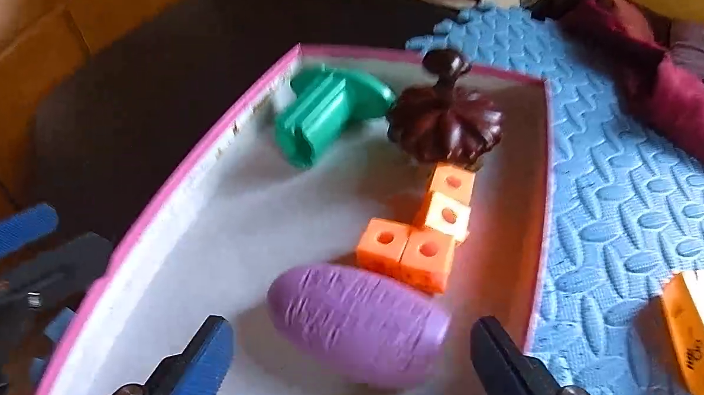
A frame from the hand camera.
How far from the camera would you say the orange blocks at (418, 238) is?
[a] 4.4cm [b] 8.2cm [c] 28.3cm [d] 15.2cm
d
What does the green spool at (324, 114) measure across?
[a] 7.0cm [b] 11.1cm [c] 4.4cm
a
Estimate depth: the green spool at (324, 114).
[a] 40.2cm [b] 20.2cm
b
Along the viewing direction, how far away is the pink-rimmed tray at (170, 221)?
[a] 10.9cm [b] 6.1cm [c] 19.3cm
c
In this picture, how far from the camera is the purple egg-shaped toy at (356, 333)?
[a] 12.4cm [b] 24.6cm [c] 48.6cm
a
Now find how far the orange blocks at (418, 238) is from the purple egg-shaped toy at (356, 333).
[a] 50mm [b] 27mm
a
